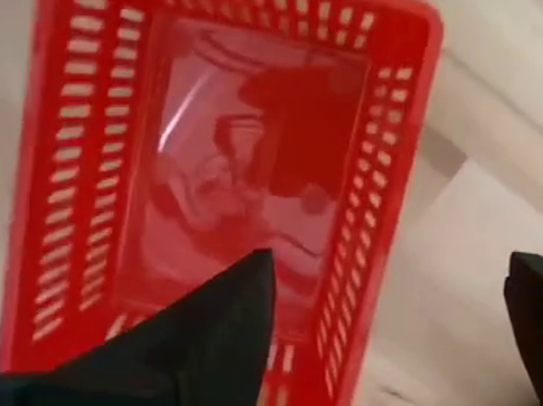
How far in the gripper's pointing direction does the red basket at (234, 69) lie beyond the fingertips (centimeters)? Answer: 10.7 centimetres
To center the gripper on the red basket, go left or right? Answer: left
